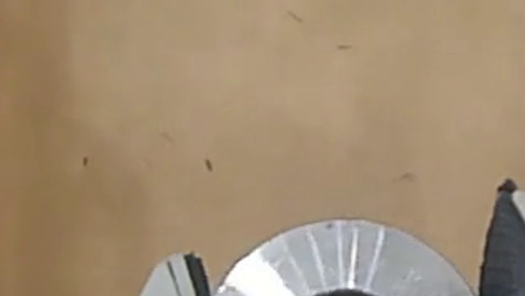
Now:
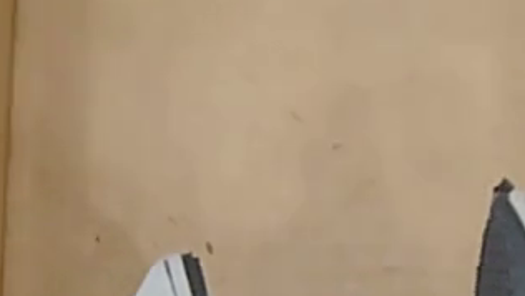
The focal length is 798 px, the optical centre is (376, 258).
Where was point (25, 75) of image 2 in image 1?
out of view
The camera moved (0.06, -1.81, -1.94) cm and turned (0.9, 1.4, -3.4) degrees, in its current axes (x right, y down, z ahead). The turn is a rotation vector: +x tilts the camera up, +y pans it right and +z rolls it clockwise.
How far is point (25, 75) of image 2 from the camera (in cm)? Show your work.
Same point in image 1: out of view, so can't triangulate
Depth ≈ 20.2 cm
